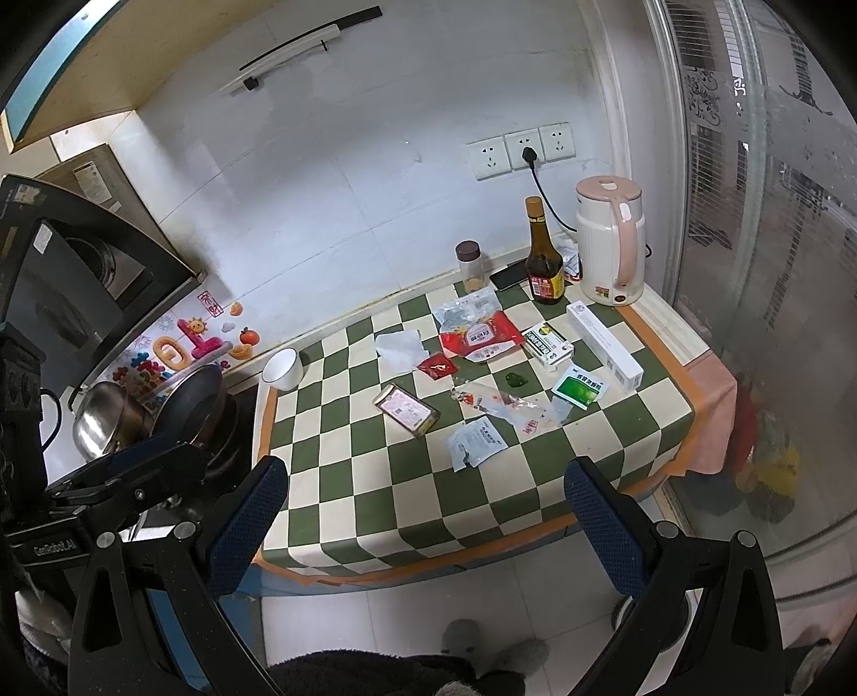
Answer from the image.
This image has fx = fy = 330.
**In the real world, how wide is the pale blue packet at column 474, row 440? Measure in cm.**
Something like 8.5 centimeters.

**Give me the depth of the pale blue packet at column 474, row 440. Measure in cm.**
It's about 51.7 centimeters away.

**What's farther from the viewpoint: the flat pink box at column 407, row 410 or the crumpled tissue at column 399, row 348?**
The crumpled tissue lies farther out.

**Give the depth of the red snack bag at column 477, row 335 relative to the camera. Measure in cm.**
Its depth is about 65.1 centimeters.

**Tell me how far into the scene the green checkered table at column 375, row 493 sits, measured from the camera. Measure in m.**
Approximately 0.510 meters.

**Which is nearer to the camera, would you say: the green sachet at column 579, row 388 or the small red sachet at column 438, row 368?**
I'd say the green sachet.

